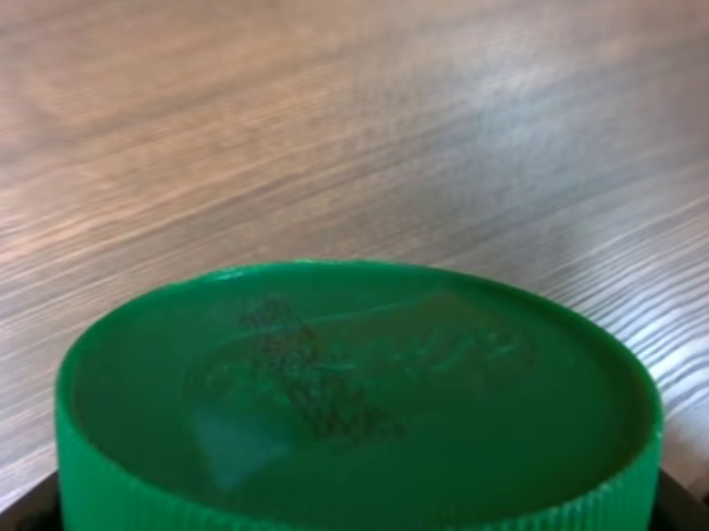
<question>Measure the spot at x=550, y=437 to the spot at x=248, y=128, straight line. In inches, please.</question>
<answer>It comes to 11.0 inches.</answer>
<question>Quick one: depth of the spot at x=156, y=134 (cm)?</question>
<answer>Maybe 30.4 centimetres.</answer>
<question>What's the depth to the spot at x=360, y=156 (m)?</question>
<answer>It's 0.345 metres away.</answer>
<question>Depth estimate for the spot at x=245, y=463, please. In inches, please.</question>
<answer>That's 2.5 inches.</answer>
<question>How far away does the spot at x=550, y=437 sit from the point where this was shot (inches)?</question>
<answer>Maybe 2.7 inches.</answer>
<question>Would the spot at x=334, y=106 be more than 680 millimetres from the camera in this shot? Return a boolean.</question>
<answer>False</answer>
